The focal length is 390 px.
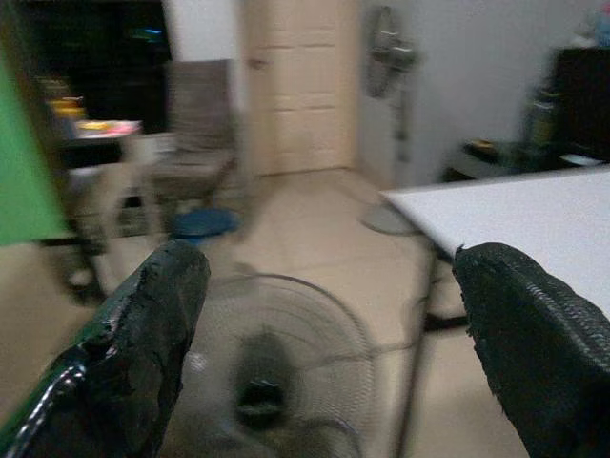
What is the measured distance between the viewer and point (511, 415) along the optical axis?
0.081 m

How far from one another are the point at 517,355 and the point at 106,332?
7.5cm

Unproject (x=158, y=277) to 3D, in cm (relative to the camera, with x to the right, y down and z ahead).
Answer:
(-2.9, 1.0, 7.6)

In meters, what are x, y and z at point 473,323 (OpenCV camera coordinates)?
(0.040, 0.023, 0.091)

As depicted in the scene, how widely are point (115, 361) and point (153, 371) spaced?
1.0cm

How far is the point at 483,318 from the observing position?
0.278 feet

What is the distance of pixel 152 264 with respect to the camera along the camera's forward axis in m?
0.079

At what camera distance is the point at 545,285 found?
0.072 metres

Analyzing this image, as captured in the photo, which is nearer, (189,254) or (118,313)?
(118,313)

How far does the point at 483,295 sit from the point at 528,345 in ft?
0.048

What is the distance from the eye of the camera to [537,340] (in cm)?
6.9

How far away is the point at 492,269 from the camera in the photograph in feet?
0.268

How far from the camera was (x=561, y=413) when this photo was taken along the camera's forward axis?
6.5 centimetres

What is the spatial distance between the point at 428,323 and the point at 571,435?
1.923 feet

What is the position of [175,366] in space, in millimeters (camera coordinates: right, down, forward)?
(-26, 28, 76)

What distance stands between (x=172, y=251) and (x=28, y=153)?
0.539 metres

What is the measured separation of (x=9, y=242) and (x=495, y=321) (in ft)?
2.077

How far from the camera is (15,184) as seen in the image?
19.89 inches

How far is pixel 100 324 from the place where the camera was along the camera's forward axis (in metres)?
0.062
